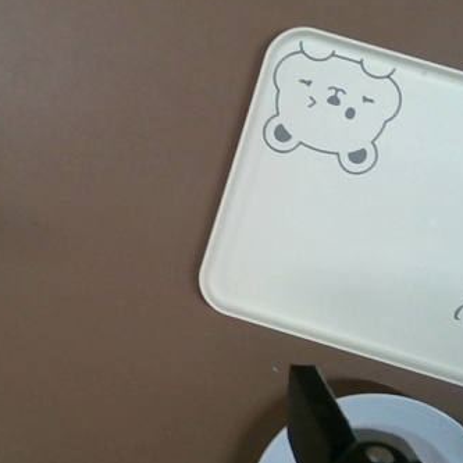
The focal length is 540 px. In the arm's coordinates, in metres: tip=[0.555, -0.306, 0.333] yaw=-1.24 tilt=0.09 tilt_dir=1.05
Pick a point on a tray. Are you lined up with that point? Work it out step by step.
Tray: at (412, 217)
Going straight down, the gripper lands at: (175, 249)
Error right in the picture ~ 0.213 m
Error up in the picture ~ 0.027 m
Picture right, in the arm's axes = (cos(yaw), sin(yaw)) = (cos(-1.24), sin(-1.24)) = (0.325, -0.946)
Picture up, in the arm's axes = (-sin(yaw), cos(yaw)) = (0.946, 0.325)
Move = error right * picture right + error up * picture up = 0.213 * (0.325, -0.946) + 0.027 * (0.946, 0.325) = (0.095, -0.193) m
New position = tip + move = (0.555, -0.306) + (0.095, -0.193) = (0.650, -0.499) m
Length of the move = sqrt(0.095**2 + (-0.193)**2) = 0.215 m
Lined up (within 0.02 m)? 0.215 >= 0.02, so no
